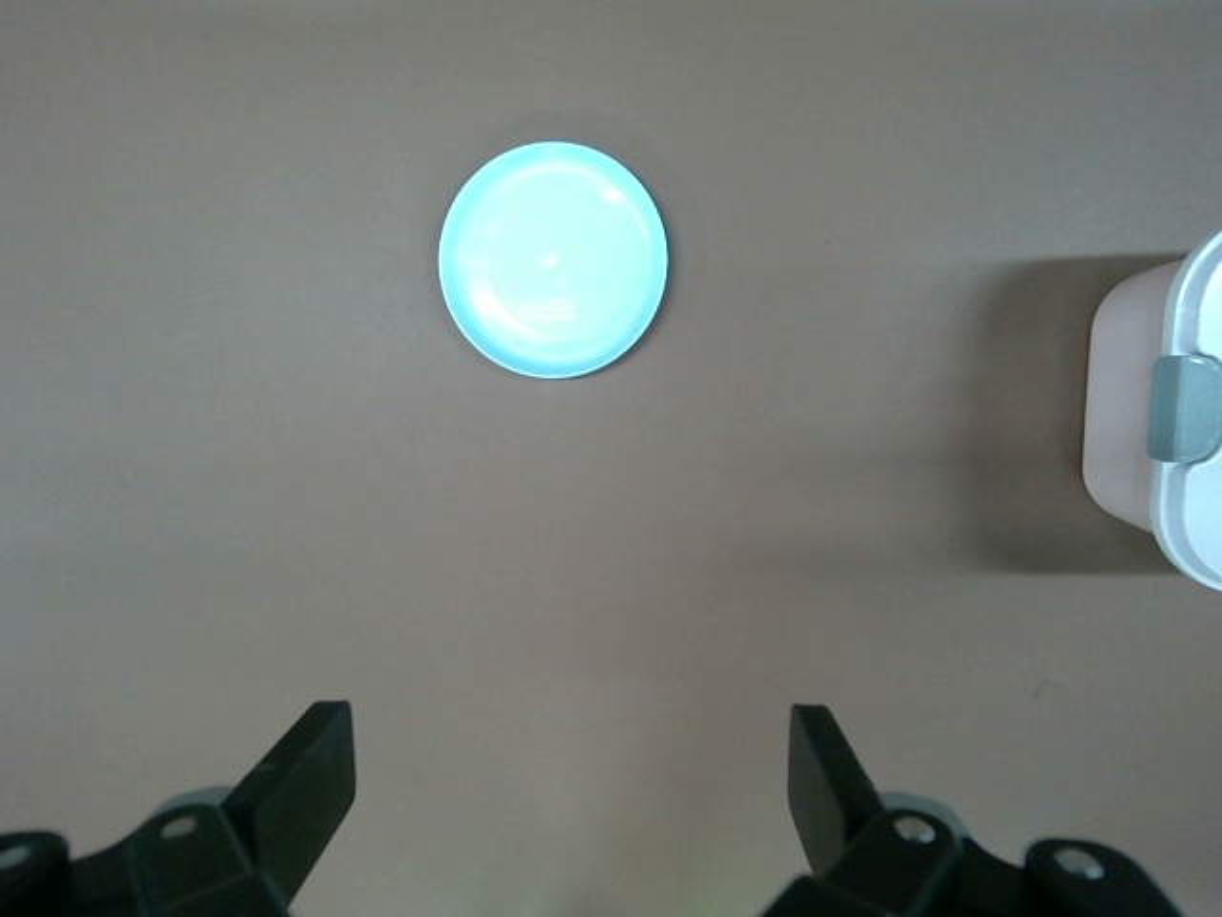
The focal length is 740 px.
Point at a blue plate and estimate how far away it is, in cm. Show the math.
Position in the image: (554, 237)
Endpoints: (553, 142), (553, 377)
Apparent size = 377 - 142 = 235 px
Real size ≈ 18.5 cm
Distance from the camera = focal length · real size / apparent size = 740 · 18.5 / 235 = 58.3 cm
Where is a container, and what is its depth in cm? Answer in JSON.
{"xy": [1152, 459], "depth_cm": 46.3}
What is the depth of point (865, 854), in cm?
10.1
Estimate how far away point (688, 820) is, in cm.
66.9
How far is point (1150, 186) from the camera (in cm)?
57.3
